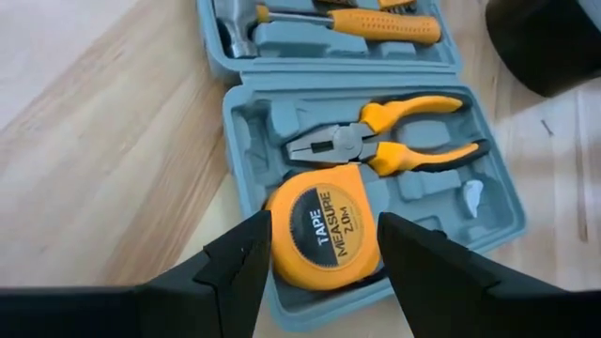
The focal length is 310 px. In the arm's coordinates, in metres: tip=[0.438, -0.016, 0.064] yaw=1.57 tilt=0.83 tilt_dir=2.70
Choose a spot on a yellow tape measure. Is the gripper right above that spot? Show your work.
Yellow tape measure: at (324, 234)
Where the gripper would land: (290, 240)
Error right in the image ≈ 0.018 m
Error up in the image ≈ 0.005 m
Image right, in the arm's axes = (cos(yaw), sin(yaw)) = (cos(1.57), sin(1.57)) = (0.001, 1.000)
Image up, in the arm's axes = (-sin(yaw), cos(yaw)) = (-1.000, 0.001)
Move = error right * image right + error up * image up = 0.018 * (0.001, 1.000) + 0.005 * (-1.000, 0.001) = (-0.005, 0.018) m
Goal = tip + move = (0.438, -0.016) + (-0.005, 0.018) = (0.433, 0.002) m
Length of the move = sqrt((-0.005)^2 + 0.018^2) = 0.019 m
Lined up (within 0.02 m)? 0.019 < 0.02, so yes
